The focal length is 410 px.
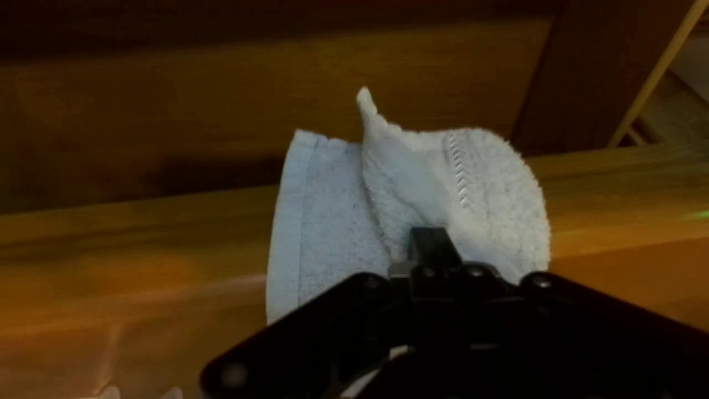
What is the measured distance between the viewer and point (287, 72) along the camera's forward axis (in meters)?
0.366

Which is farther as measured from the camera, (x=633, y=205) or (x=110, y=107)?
(x=110, y=107)

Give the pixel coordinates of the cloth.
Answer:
[332,210]

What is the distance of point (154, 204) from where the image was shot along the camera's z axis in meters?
0.238

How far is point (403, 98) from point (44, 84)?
0.314 m

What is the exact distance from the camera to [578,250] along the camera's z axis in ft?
0.628

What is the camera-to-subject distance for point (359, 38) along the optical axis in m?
0.353

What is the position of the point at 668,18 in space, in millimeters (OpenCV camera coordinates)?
(199, -117, 260)

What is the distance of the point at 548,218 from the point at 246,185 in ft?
1.110

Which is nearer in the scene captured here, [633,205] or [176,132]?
[633,205]

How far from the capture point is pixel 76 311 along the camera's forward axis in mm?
161

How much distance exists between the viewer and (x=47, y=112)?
35.8cm

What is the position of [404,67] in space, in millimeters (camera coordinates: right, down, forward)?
(45, -125, 381)

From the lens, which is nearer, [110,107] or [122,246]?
[122,246]

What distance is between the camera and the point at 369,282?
0.119 meters

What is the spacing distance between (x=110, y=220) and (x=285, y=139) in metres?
0.218

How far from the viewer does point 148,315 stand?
0.169 metres

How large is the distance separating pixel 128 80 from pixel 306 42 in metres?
0.156
